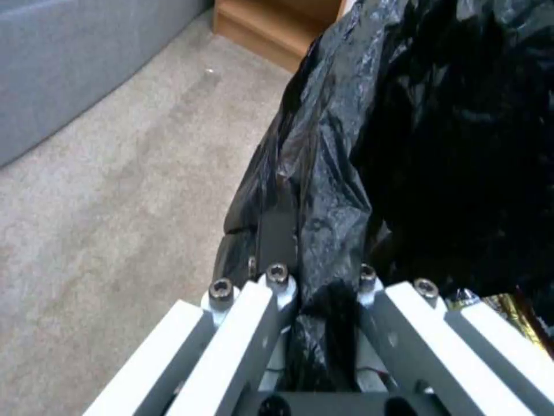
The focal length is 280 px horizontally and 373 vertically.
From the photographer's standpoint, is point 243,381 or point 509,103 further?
point 509,103

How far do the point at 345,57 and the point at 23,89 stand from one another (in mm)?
564

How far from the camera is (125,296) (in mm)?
418

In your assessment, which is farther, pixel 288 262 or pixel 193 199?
pixel 193 199

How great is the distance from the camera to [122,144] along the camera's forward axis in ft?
1.902

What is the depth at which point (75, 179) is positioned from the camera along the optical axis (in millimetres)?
503

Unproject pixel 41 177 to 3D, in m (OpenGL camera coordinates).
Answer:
(-0.407, 0.038, -0.485)

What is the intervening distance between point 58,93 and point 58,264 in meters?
0.262

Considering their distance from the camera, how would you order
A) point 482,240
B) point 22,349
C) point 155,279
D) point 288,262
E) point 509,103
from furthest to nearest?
point 155,279 > point 22,349 > point 482,240 > point 509,103 > point 288,262

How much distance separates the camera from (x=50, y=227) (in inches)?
17.35

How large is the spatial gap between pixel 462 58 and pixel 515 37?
0.026m

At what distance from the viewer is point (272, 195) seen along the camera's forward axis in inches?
5.15

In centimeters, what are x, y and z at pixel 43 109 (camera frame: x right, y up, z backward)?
(-41.9, 13.1, -50.2)

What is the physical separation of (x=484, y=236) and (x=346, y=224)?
0.550 ft

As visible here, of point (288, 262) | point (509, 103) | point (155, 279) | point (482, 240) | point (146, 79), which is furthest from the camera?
point (146, 79)

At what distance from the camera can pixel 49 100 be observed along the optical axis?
50.8 cm

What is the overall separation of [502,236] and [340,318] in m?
0.179

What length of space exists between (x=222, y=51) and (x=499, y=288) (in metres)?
0.898

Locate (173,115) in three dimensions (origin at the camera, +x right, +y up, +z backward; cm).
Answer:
(-24.9, 16.6, -67.9)

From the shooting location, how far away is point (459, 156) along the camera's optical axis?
0.188m

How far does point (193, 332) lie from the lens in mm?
79

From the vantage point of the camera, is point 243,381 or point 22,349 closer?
point 243,381

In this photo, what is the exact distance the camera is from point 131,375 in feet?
0.215
